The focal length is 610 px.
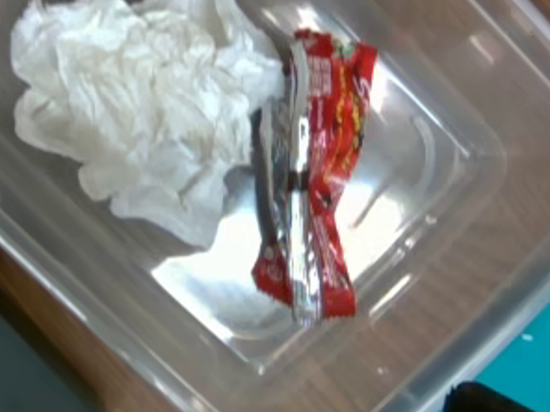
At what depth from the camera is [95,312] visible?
21.4 cm

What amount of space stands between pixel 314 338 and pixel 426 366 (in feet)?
0.291

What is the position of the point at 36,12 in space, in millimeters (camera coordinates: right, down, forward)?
(-105, -86, 251)

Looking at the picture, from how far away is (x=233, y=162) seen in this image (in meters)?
0.278

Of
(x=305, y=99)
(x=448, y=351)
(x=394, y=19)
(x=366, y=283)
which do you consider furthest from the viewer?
(x=366, y=283)

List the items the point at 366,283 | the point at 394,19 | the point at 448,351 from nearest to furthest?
the point at 448,351 → the point at 394,19 → the point at 366,283

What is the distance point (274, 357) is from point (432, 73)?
16.7 cm

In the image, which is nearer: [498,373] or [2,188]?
[2,188]

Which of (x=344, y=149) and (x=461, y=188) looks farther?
(x=461, y=188)

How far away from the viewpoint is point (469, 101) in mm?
323

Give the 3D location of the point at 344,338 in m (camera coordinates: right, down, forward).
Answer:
(0.035, 0.071, 0.336)

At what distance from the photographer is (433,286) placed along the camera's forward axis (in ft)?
1.125

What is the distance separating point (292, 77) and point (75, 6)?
102 millimetres

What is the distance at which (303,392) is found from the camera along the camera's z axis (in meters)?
0.334

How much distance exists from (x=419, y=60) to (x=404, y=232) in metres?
0.089

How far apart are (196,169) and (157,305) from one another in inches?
3.21

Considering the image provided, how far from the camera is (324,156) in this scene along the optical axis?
0.950ft

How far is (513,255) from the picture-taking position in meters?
0.351

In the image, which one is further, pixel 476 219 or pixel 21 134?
pixel 476 219

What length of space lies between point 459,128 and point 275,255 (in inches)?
4.65

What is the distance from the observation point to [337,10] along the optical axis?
31.3 centimetres

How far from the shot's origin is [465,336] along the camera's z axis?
24.9 centimetres

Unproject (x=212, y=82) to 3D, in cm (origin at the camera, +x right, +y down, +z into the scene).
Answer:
(-2.8, -5.4, 26.3)
